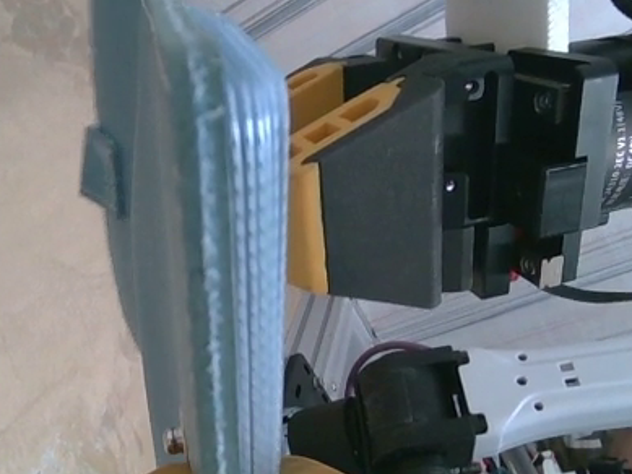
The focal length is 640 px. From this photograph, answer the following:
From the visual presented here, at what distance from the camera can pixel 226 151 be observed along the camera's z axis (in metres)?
0.06

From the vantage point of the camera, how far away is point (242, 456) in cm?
6.9

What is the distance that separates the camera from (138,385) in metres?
0.38

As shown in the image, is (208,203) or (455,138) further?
(455,138)

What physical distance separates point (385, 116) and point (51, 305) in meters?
0.25

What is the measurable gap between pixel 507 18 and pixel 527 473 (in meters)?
1.23

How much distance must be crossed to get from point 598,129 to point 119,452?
0.951ft

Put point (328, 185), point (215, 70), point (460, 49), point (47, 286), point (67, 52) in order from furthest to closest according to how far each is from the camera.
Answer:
point (67, 52), point (47, 286), point (460, 49), point (328, 185), point (215, 70)

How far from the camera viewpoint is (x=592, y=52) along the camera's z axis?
0.21 m

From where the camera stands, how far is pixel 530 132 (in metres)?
0.17

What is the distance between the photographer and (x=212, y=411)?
6.7 cm

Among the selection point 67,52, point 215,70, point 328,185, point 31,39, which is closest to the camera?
point 215,70

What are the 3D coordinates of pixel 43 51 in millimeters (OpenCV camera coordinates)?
(-187, -128, 418)

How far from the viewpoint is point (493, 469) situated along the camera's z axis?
84.8cm

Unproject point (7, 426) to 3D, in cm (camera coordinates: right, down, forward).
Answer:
(-14.6, 9.0, 28.0)

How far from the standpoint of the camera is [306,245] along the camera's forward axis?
160 mm

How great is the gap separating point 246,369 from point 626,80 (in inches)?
6.94

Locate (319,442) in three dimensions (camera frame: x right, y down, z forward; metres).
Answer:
(0.002, 0.148, 0.456)

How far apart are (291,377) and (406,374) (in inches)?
5.36

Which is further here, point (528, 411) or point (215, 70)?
point (528, 411)

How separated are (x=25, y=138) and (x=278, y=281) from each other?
352mm

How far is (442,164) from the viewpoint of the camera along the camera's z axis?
0.547ft

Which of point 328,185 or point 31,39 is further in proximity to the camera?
point 31,39
